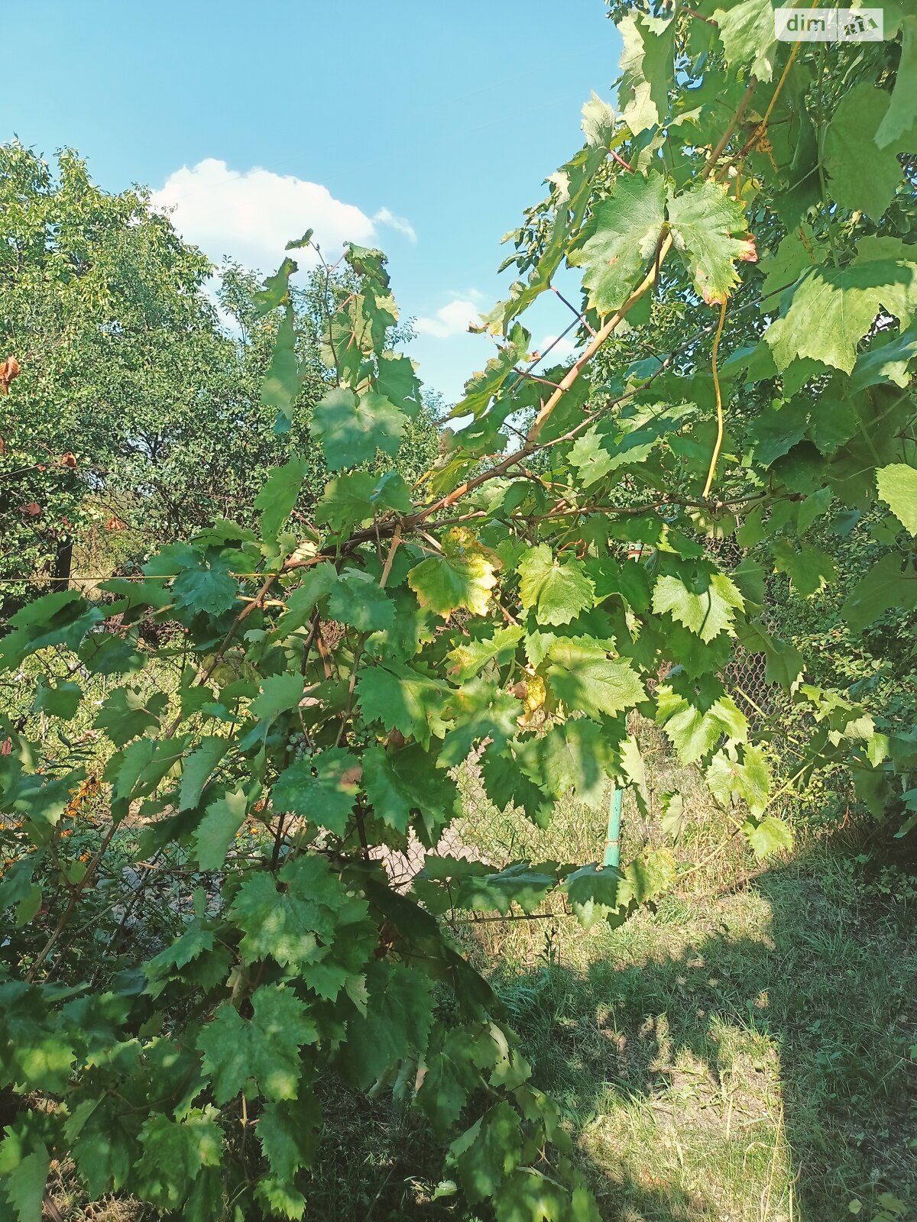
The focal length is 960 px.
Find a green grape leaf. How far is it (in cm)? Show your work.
Location: (621, 240)
Edge pixels: (593, 308), (651, 174)
Apparent size = sqrt((651 - 593)^2 + (308 - 174)^2) = 146 px
Physical size: about 14.4 cm
Depth = focal length * physical size / apparent size = 960 * 14.4 / 146 = 94.7 cm
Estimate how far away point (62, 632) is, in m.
1.150
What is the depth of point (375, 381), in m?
1.180
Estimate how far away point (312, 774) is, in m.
0.983
